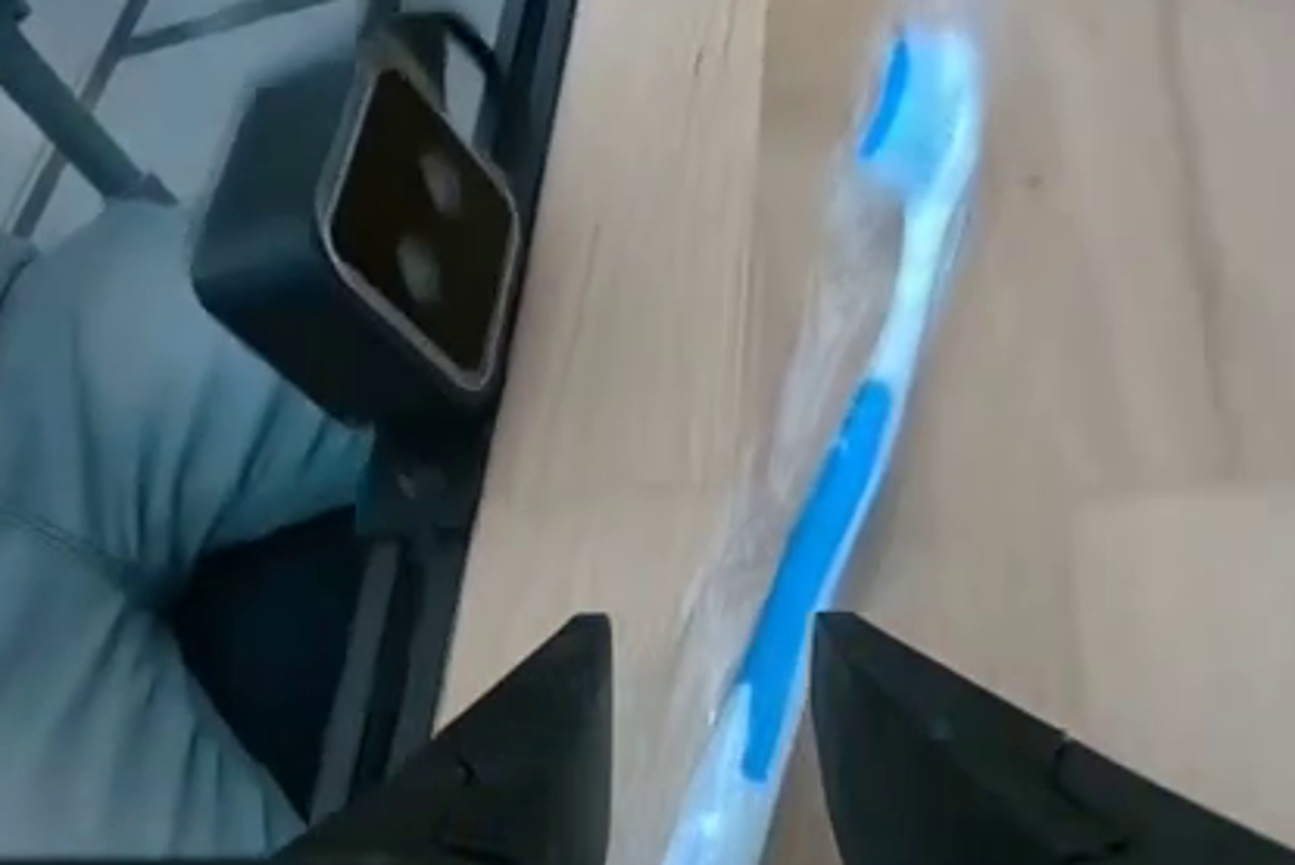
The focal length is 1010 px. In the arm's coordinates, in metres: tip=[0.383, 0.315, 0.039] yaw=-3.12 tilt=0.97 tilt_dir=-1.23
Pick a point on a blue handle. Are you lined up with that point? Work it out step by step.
Blue handle: at (809, 554)
Where the gripper would land, going straight down: (775, 717)
Gap right in the picture: about 0.006 m
Gap up in the picture: about 0.023 m
Picture right, in the arm's axes = (cos(yaw), sin(yaw)) = (cos(-3.12), sin(-3.12)) = (-1.000, -0.022)
Picture up, in the arm's axes = (-sin(yaw), cos(yaw)) = (0.022, -1.000)
Move = gap right * picture right + gap up * picture up = 0.006 * (-1.000, -0.022) + 0.023 * (0.022, -1.000) = (-0.005, -0.023) m
Target = tip + move = (0.383, 0.315) + (-0.005, -0.023) = (0.378, 0.292) m
Distance to move = sqrt((-0.005)^2 + (-0.023)^2) = 0.024 m
Lined up (within 0.02 m)? 0.024 >= 0.02, so no
